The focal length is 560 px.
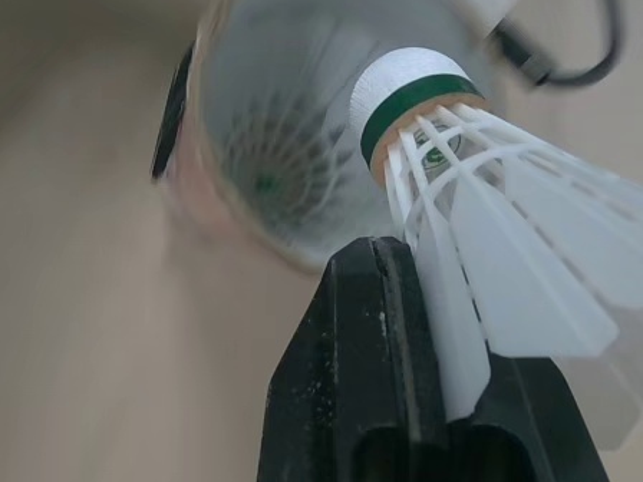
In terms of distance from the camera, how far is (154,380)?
208 millimetres

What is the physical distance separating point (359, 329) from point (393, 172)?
1.34 inches

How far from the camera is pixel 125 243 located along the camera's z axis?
220 millimetres

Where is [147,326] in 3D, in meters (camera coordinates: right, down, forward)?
(-0.064, 0.031, 0.214)

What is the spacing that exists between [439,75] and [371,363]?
57 millimetres

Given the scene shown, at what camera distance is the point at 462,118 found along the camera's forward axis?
0.09 meters

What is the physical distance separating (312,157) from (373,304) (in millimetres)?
122

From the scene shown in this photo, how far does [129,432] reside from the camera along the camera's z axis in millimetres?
198

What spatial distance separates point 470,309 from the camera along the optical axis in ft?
0.21

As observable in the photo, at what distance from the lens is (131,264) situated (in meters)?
0.22

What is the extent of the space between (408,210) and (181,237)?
0.16m

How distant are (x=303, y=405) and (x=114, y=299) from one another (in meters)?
0.17

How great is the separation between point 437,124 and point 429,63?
1.6 cm

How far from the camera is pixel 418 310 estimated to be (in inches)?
2.64

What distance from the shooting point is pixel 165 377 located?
21.0 cm

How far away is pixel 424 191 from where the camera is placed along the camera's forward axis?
0.08 meters

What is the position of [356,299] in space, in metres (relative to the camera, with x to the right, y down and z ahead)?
(0.004, 0.007, 0.068)

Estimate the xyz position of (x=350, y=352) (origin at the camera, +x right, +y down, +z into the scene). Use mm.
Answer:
(3, 12, 63)
